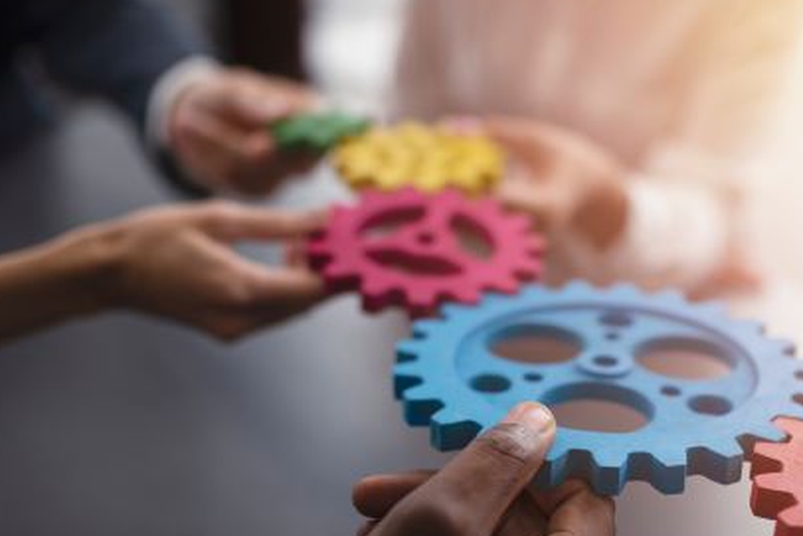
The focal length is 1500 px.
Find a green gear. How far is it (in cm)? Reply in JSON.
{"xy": [317, 131], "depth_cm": 80.4}
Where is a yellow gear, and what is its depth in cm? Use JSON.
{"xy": [420, 159], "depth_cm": 76.7}
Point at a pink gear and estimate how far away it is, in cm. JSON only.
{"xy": [424, 250], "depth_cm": 66.2}
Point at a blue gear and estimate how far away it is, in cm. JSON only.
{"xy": [608, 370], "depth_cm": 57.8}
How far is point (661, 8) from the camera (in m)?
0.922
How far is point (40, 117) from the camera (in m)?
1.096
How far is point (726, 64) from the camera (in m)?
0.902
